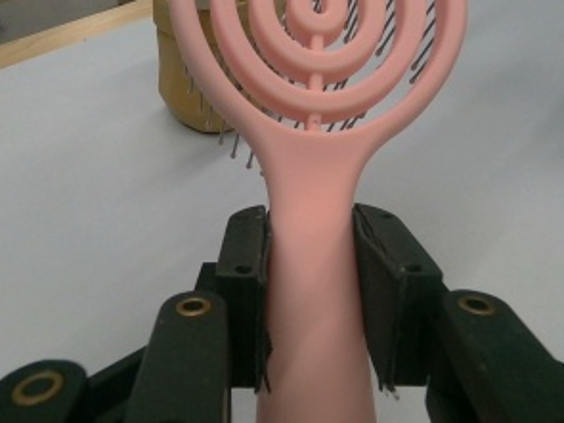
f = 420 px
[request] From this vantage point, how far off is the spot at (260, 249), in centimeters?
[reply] About 7.9 cm
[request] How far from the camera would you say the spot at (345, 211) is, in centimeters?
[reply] About 8.7 cm
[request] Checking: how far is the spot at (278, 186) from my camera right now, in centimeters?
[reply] About 8.7 cm
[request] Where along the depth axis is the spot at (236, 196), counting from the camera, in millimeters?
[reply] About 233 mm
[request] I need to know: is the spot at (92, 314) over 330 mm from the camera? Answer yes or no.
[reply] No
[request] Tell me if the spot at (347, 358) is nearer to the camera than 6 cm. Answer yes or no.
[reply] No
